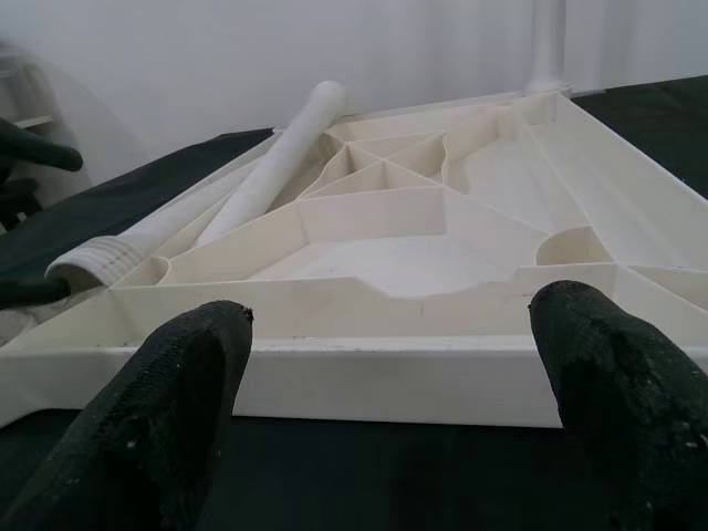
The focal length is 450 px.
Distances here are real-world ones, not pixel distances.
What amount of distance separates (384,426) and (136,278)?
146mm

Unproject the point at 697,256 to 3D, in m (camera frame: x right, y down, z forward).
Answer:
(0.128, -0.002, 0.166)

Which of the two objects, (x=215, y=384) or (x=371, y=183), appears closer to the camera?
(x=215, y=384)

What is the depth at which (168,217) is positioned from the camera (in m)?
0.281

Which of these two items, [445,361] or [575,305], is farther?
[445,361]

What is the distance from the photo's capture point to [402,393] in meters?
0.150

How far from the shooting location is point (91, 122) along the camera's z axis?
2.930ft

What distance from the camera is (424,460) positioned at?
14.6 cm

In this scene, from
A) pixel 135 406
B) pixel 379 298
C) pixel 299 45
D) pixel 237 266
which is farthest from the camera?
pixel 299 45

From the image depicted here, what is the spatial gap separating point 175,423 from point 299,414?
0.105 m

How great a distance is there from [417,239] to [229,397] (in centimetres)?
20.3

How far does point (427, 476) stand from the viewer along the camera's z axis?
0.462ft

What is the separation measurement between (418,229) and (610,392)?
0.691 feet

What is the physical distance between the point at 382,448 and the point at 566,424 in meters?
0.082

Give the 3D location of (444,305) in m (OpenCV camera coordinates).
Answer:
(0.034, 0.017, 0.167)

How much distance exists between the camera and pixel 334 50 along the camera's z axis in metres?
0.795

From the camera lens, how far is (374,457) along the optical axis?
0.151 m

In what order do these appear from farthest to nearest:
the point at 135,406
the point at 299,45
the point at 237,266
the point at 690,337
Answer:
1. the point at 299,45
2. the point at 237,266
3. the point at 690,337
4. the point at 135,406

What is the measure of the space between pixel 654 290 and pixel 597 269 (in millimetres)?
18

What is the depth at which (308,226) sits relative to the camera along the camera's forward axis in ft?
0.982

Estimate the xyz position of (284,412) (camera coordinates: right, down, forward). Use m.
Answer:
(-0.026, 0.057, 0.168)

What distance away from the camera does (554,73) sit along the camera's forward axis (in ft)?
1.729

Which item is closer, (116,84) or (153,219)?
(153,219)
